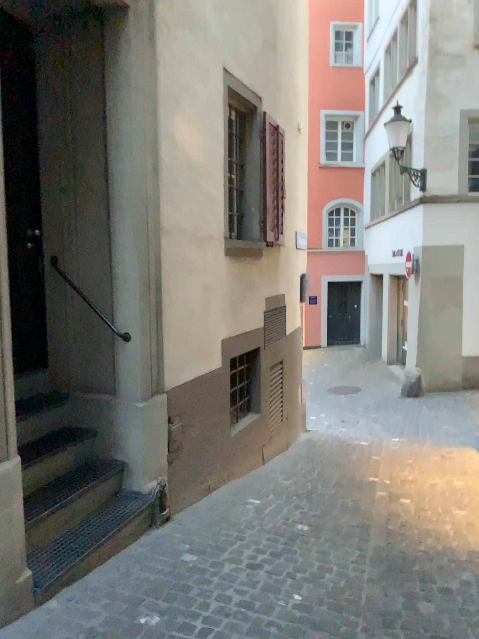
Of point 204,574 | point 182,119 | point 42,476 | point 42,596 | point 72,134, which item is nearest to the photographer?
point 42,596

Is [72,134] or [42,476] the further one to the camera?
[72,134]

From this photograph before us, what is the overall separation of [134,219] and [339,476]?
9.83 feet

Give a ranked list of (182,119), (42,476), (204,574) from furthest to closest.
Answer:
(182,119) → (42,476) → (204,574)

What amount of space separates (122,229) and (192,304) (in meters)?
0.90

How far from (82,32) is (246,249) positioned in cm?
225

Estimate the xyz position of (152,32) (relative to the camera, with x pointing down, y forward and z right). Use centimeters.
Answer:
(-166, 313, -51)

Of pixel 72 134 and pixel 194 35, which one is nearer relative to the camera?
pixel 72 134

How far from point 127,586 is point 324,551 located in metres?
1.23

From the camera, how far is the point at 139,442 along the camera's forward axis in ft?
10.9

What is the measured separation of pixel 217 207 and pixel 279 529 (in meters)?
2.48

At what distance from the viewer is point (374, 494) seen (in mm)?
4355

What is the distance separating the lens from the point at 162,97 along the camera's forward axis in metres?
3.38

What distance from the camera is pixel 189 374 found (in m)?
3.90

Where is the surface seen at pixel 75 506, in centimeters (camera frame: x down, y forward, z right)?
(107, 293, -91)

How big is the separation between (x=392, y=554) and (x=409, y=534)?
39 centimetres

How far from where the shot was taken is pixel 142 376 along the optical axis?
3283 mm

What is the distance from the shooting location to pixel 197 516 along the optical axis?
3.56 m

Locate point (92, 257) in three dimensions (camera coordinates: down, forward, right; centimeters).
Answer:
(-36, 340, -94)

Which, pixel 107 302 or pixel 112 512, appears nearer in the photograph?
pixel 112 512

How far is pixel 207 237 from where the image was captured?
163 inches

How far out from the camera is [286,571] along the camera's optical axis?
2.89 metres

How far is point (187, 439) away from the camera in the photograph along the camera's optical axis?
3867 mm
